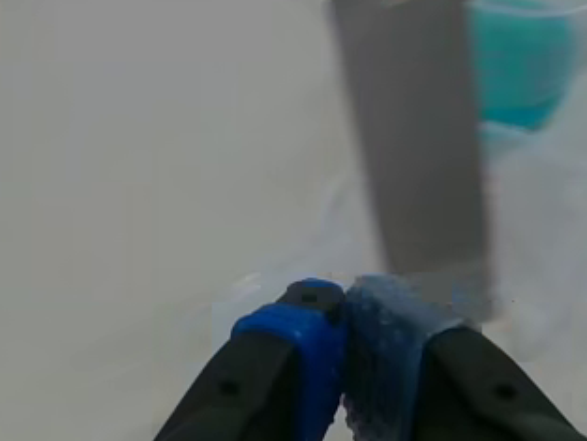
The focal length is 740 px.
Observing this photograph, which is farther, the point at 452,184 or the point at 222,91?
the point at 222,91

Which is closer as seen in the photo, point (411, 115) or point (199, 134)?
point (411, 115)

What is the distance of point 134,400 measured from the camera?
0.993 feet

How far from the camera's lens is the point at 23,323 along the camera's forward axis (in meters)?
0.326

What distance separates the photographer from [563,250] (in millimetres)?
318

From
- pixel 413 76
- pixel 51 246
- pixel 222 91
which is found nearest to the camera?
pixel 413 76

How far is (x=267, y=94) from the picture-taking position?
0.383 m

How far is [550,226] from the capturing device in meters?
0.325

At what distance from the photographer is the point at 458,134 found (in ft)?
0.829

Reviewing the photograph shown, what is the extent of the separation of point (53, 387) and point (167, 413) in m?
0.052

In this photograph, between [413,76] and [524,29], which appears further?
[524,29]

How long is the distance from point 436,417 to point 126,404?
0.237m

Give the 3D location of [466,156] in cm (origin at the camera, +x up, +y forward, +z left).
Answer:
(2.1, 25.7, -5.9)

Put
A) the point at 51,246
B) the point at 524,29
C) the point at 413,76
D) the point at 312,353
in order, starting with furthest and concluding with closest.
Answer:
the point at 51,246 → the point at 524,29 → the point at 413,76 → the point at 312,353

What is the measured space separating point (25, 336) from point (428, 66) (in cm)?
20.7

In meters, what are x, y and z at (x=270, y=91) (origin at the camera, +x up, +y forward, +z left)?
(0.065, 0.384, 0.012)

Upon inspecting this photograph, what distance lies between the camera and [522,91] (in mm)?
343

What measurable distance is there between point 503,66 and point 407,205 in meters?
0.105

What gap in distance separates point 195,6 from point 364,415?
353mm

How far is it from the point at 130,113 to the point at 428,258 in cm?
18.5

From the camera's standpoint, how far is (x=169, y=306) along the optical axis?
1.066ft

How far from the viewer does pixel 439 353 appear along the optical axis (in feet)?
0.291

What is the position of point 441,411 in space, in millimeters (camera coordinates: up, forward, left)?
(-23, 87, -18)
